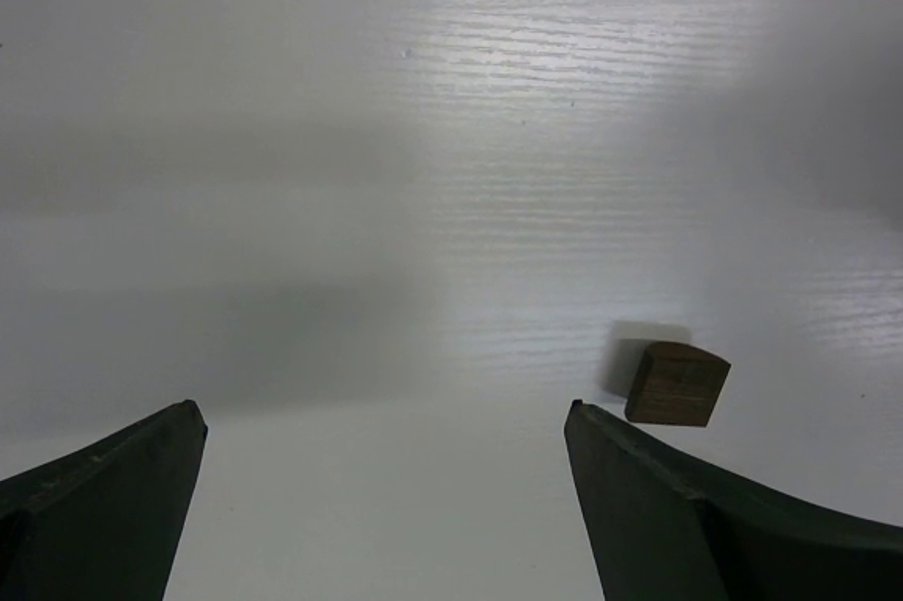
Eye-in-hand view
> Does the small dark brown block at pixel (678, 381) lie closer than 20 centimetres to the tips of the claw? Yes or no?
yes
